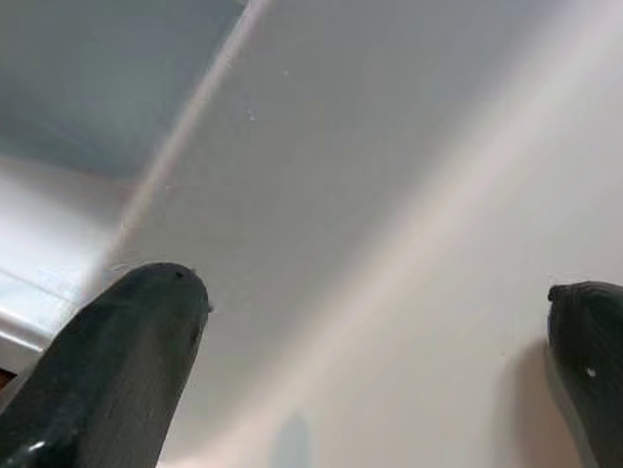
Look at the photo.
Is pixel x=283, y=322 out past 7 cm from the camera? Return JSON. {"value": true}
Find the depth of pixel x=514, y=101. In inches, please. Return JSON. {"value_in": 4.9}
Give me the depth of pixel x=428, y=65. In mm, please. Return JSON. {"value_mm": 124}
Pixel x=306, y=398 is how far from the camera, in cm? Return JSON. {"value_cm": 15.0}
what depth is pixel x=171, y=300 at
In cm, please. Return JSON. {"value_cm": 8.5}
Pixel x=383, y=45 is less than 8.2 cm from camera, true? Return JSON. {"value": false}
